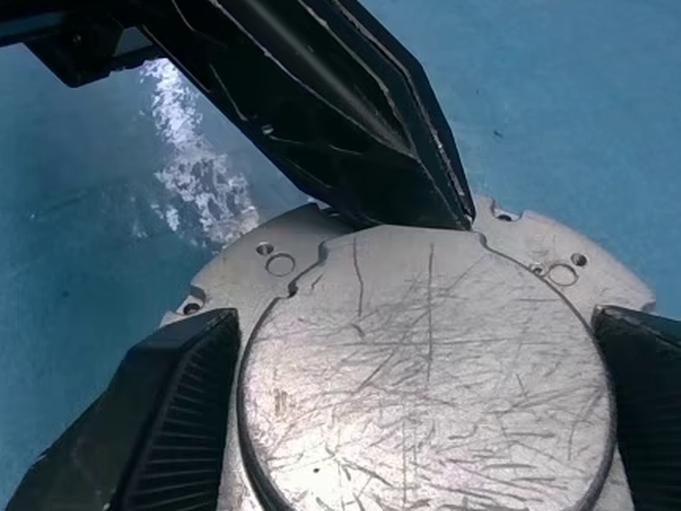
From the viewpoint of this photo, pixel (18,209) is 18 centimetres away.
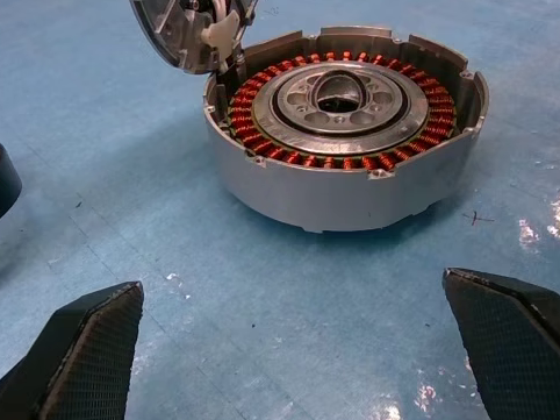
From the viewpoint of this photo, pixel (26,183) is 18 centimetres away.
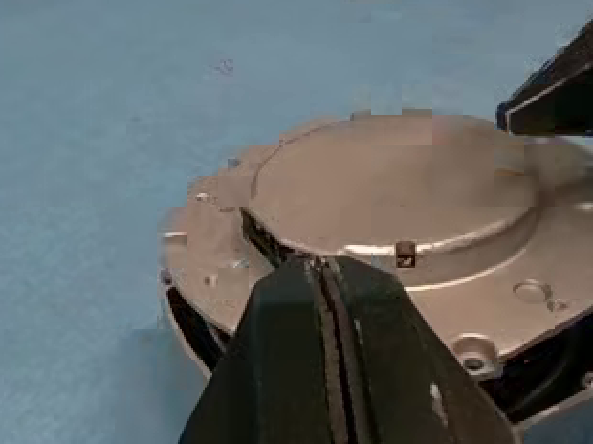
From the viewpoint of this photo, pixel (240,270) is 14 centimetres away.
